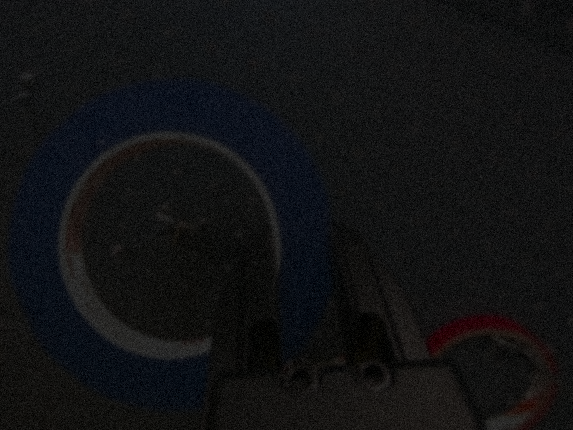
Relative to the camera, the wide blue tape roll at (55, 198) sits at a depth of 12 centimetres.
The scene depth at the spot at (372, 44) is 22 centimetres.
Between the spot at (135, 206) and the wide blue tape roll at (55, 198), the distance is 13 centimetres.
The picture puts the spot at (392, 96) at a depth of 23 centimetres.
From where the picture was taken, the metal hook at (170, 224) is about 25 centimetres away.
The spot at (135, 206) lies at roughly 25 centimetres from the camera.
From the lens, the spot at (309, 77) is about 23 centimetres away.
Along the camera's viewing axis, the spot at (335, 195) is 25 centimetres out.
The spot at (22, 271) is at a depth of 12 centimetres.
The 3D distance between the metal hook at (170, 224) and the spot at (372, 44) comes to 18 centimetres.
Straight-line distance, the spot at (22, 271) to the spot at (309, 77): 19 centimetres.
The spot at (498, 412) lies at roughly 30 centimetres from the camera.
